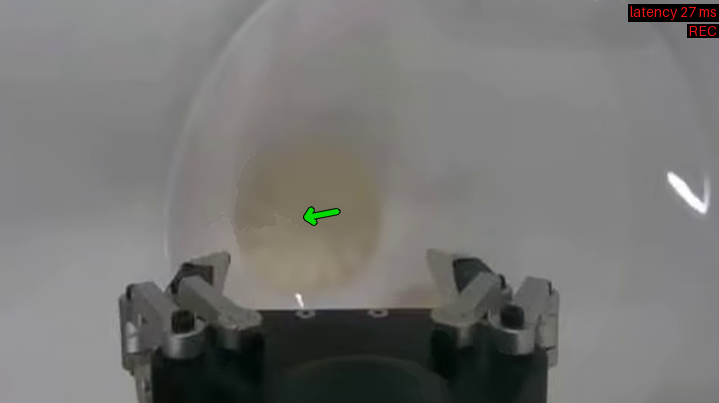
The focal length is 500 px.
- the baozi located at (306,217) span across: 3.2 inches
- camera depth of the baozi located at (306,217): 10.8 inches
